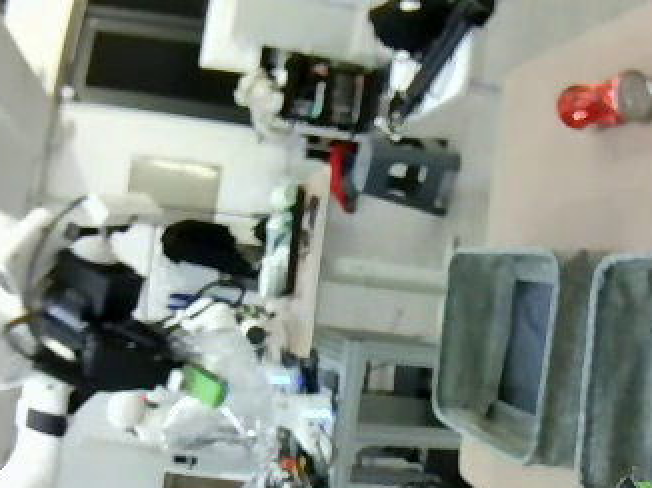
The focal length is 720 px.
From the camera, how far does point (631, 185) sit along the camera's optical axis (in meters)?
0.711

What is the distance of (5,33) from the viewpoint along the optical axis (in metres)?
4.331

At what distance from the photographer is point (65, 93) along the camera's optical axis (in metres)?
5.566

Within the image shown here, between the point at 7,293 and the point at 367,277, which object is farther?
the point at 367,277

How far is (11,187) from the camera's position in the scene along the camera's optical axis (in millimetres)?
4865

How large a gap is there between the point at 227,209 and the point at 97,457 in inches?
85.85

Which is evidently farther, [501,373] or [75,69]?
[75,69]

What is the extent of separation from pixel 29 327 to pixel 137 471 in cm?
515.9

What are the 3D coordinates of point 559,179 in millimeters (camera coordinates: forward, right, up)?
(868, 283, 83)

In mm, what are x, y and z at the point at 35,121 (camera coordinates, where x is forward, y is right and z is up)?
(5382, -2266, 988)

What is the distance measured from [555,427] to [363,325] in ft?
7.577

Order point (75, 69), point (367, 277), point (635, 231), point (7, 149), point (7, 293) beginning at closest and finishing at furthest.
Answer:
point (7, 293) → point (635, 231) → point (367, 277) → point (7, 149) → point (75, 69)

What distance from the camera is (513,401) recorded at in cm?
88.4

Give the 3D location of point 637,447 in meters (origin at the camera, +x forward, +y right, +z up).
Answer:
(0.599, 0.278, -0.179)

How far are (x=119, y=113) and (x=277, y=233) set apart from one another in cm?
358.9

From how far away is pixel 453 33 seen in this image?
163.9 centimetres

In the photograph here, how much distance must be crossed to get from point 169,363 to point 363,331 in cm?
235.9

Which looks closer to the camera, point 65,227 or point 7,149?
point 65,227

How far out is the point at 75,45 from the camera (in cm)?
557.7

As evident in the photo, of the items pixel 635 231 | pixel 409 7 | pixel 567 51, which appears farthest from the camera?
pixel 409 7

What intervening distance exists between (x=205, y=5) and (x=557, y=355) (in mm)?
5625

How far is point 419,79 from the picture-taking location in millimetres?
1770

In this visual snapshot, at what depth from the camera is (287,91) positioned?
15.639 ft
